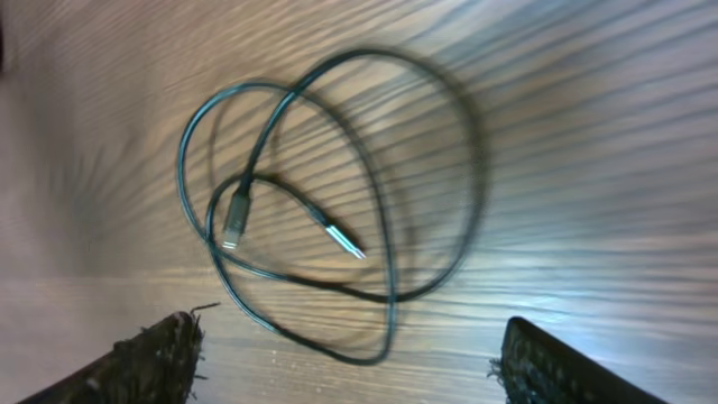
nearer the camera? the point at (x=314, y=26) or the point at (x=578, y=42)
(A) the point at (x=314, y=26)
(B) the point at (x=578, y=42)
(B) the point at (x=578, y=42)
nearer the camera? the point at (x=641, y=168) or the point at (x=561, y=294)
(A) the point at (x=561, y=294)
(B) the point at (x=641, y=168)
(B) the point at (x=641, y=168)
nearer the camera? the point at (x=462, y=130) or the point at (x=203, y=84)
(A) the point at (x=203, y=84)
(B) the point at (x=462, y=130)
(B) the point at (x=462, y=130)
Can you tell how far the point at (x=643, y=357) is from the camera?
(A) 7.1 in
(B) 3.9 in
(C) 12.8 in
(A) 7.1 in
Distance from the point at (x=641, y=168) to the point at (x=561, y=294)?
(A) 11.2 in
(B) 4.5 in
(C) 7.1 in
(D) 2.8 in
(D) 2.8 in
